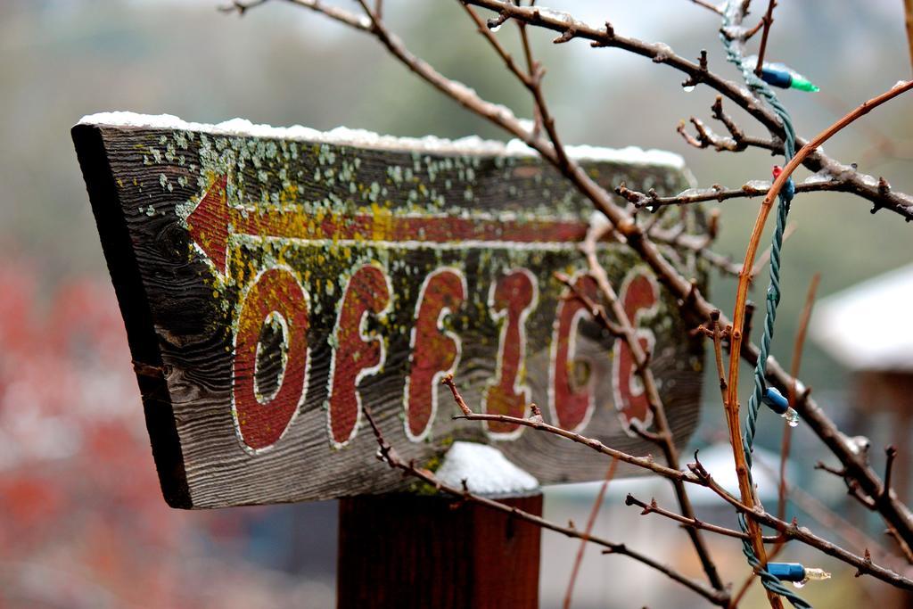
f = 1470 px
Q1. Checking: how far is the thin twig located at (650,395) from my camera right now? Reply in plain English.
A1. Roughly 93.0 centimeters.

Q2. How far would I have to move to get from the thin twig located at (650,395) to the spot at (388,309) in a straight line? Reply in plain English.
A2. ~18.0 centimeters

Q3. Estimate depth: the weathered wood plank. Reply in plain English.
A3. 86.6 centimeters, roughly.

